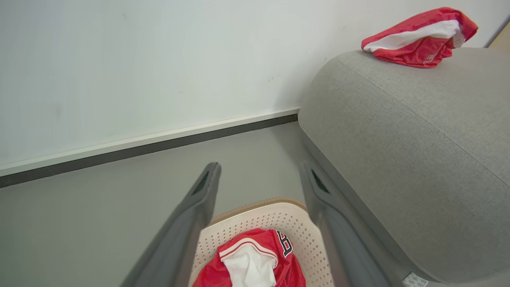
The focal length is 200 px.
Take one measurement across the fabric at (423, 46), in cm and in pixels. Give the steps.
Real span ≈ 12.3 cm
Edges: (410, 18), (433, 67)
Span in the image = √((433 - 410)² + (67 - 18)²) = 54 px
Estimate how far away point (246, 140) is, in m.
0.714
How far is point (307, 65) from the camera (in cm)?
64.7
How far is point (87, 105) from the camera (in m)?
0.451
